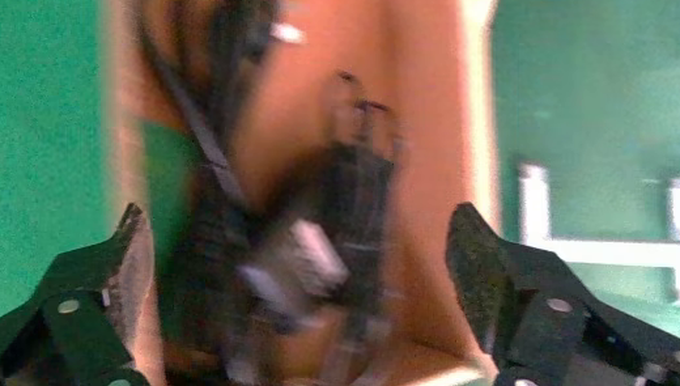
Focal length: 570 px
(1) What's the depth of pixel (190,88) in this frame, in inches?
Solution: The depth is 10.8 inches.
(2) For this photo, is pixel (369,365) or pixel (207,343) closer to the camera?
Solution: I'd say pixel (207,343).
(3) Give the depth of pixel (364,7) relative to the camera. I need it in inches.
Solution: Approximately 14.2 inches.
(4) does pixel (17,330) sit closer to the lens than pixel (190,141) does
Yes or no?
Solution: yes
